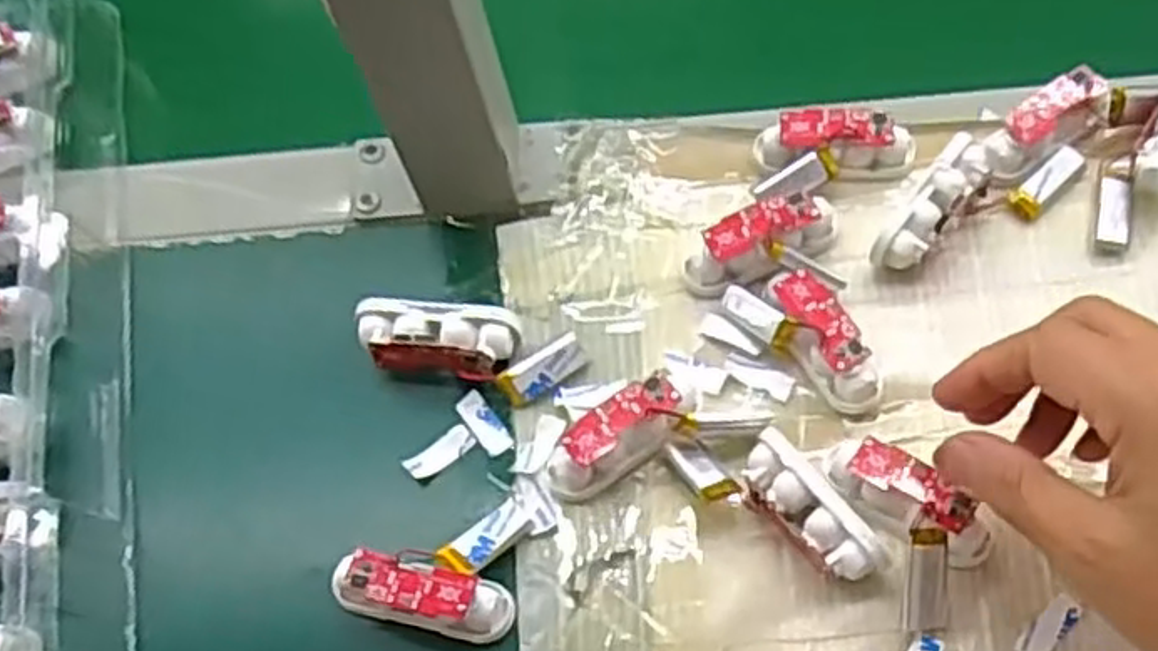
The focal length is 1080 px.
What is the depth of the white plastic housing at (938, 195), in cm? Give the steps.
Endpoints: (985, 145), (876, 269)
Real size ≈ 6.3 cm
Size in the image = √((985 − 876)² + (269 − 145)²) = 165 px
Distance from the camera = focal length × real size / size in the image = 1080 × 6.3 / 165 = 41.2 cm
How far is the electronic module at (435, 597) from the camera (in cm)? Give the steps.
Endpoints: (332, 572), (515, 619)
Real size ≈ 6.4 cm
Size in the image = √((515 − 332)² + (619 − 572)²) = 189 px
Distance from the camera = focal length × real size / size in the image = 1080 × 6.4 / 189 = 36.6 cm
